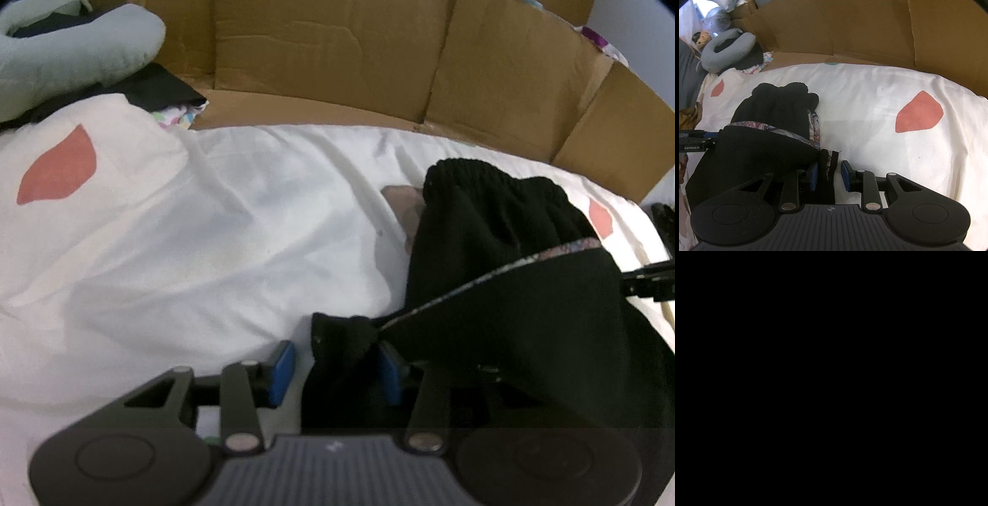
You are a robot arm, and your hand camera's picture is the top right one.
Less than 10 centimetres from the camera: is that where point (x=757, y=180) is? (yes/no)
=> yes
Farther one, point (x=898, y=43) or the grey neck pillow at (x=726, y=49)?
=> the grey neck pillow at (x=726, y=49)
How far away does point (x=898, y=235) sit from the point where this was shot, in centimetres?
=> around 3.8 centimetres
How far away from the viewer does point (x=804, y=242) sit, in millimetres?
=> around 36 millimetres
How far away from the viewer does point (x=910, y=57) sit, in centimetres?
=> around 21.0 centimetres
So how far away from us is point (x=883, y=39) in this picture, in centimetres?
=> around 22.1 centimetres
